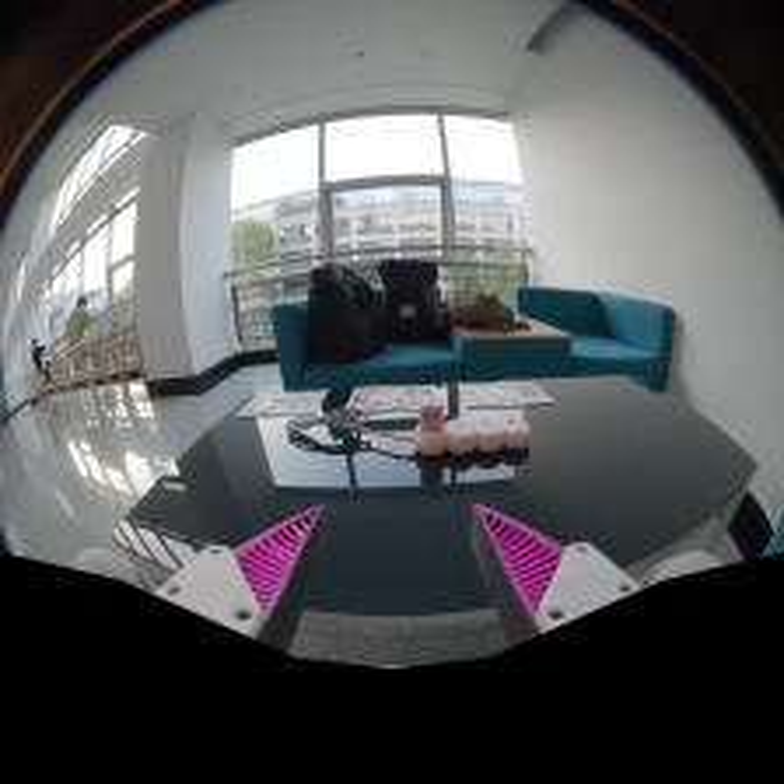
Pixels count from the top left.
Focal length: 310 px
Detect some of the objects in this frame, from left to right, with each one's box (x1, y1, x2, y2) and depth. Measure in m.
teal sofa: [273, 298, 462, 392], 1.165 m
black backpack: [308, 262, 385, 364], 1.125 m
black backpack: [378, 259, 444, 343], 1.482 m
pink power strip: [413, 402, 528, 455], 0.488 m
brown bag: [452, 294, 514, 332], 1.168 m
teal sofa: [514, 287, 676, 392], 1.444 m

